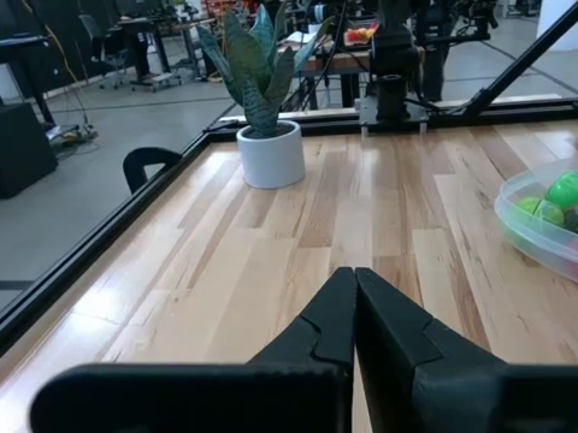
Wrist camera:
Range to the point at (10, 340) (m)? ~0.332 m
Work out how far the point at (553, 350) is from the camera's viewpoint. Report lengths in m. ~0.251 m
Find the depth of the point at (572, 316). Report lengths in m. ~0.272 m
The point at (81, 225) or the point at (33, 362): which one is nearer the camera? The point at (33, 362)
